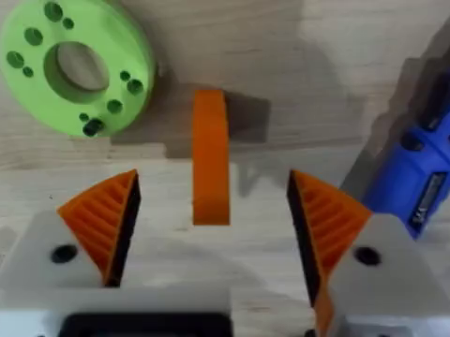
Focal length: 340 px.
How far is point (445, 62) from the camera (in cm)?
21.9
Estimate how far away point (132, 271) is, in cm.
33.4
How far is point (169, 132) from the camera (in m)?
0.247
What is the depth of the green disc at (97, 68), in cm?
19.8
